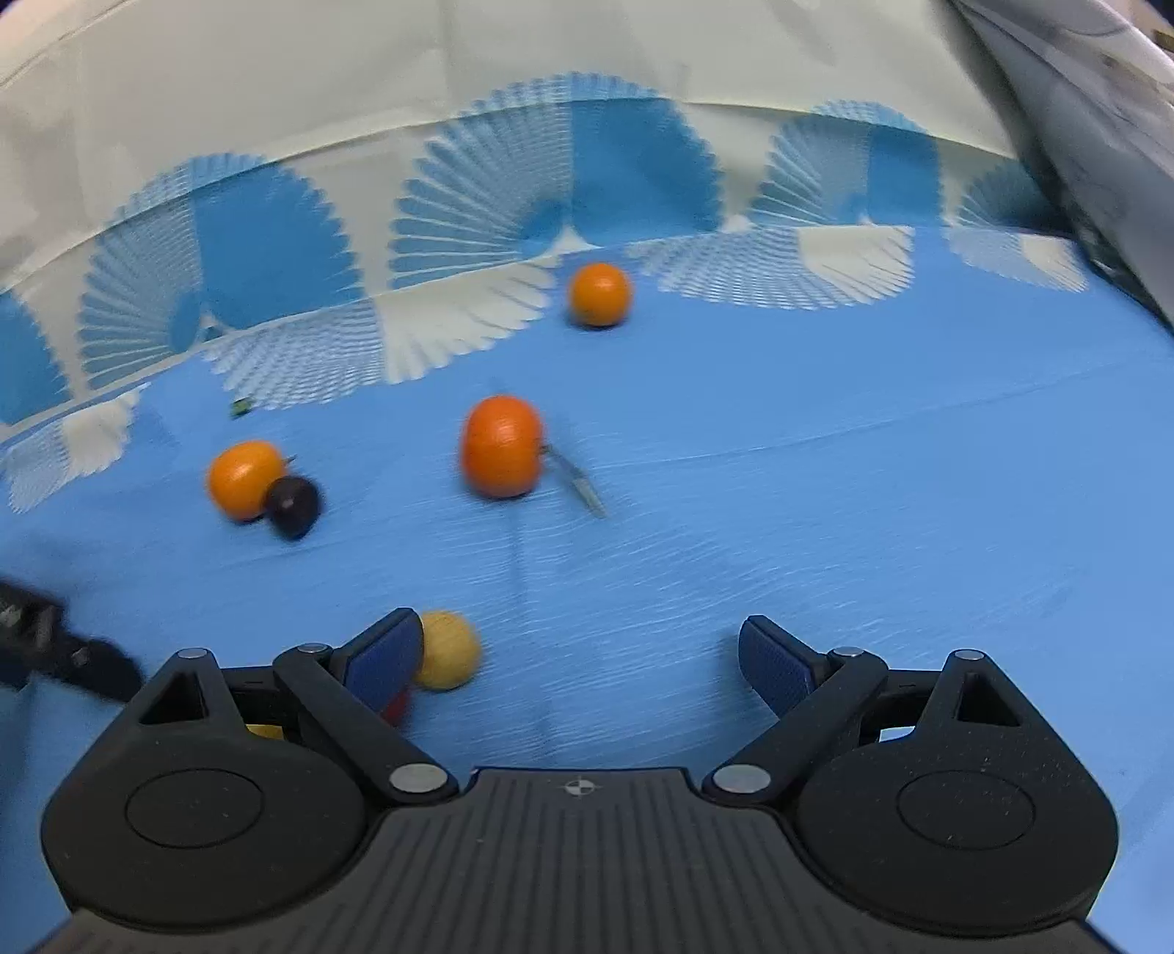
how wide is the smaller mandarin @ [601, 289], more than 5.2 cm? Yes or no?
no
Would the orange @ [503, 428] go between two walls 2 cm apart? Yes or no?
no
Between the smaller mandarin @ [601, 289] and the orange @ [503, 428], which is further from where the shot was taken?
the smaller mandarin
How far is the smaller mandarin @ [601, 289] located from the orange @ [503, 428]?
13.7 cm
